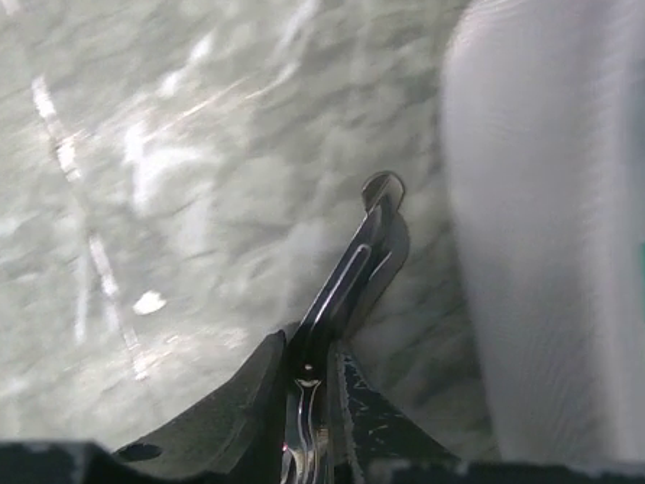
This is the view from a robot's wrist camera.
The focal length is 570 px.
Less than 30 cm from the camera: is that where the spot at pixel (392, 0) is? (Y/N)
Y
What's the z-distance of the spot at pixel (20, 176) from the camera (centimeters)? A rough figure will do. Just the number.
15
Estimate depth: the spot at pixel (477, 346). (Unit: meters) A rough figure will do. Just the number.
0.15
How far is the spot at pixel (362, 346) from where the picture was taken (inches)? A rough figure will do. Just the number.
6
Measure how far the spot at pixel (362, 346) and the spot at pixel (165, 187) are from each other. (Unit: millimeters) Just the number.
66
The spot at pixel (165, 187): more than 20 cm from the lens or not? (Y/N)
N
